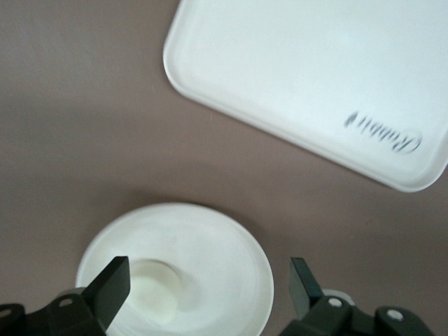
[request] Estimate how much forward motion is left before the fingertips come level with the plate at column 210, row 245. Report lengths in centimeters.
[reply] 12.4
